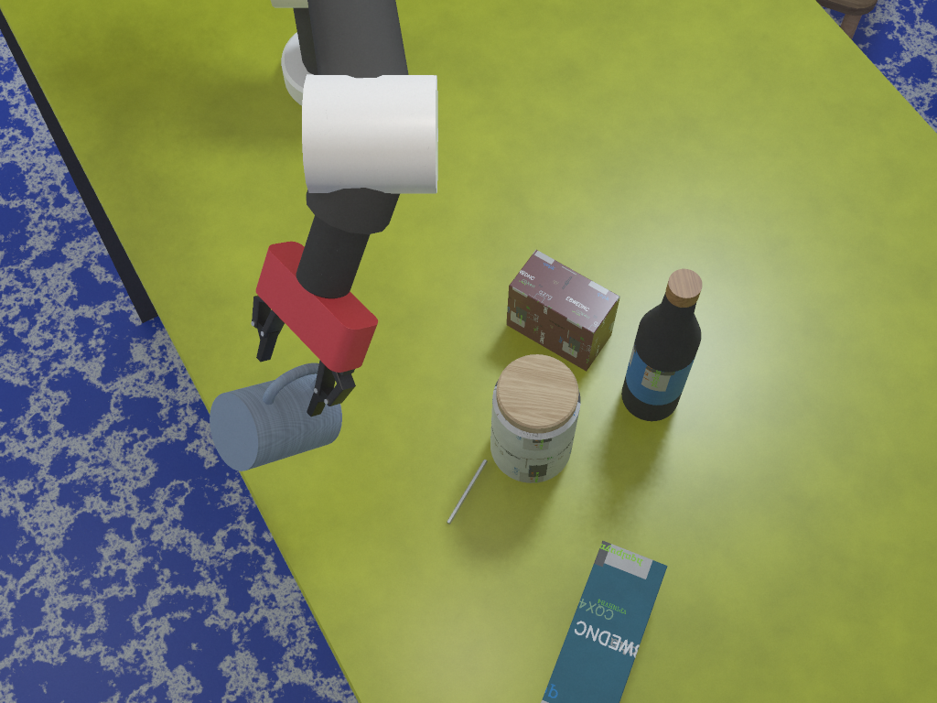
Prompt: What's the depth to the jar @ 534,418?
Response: Approximately 1.13 m.

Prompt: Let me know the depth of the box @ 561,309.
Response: Approximately 1.24 m.

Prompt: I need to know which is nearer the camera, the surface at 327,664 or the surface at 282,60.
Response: The surface at 282,60.

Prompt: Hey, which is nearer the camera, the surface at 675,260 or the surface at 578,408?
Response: The surface at 578,408.

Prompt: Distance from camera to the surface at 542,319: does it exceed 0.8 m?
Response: Yes.

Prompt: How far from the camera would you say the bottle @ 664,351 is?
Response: Approximately 1.15 m.

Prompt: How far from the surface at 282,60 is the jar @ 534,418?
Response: Approximately 0.59 m.

